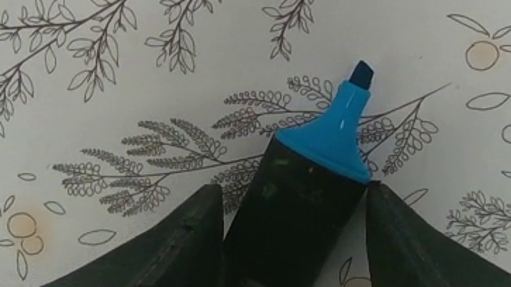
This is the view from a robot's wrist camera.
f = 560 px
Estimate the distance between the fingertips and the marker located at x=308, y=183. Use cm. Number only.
1.3
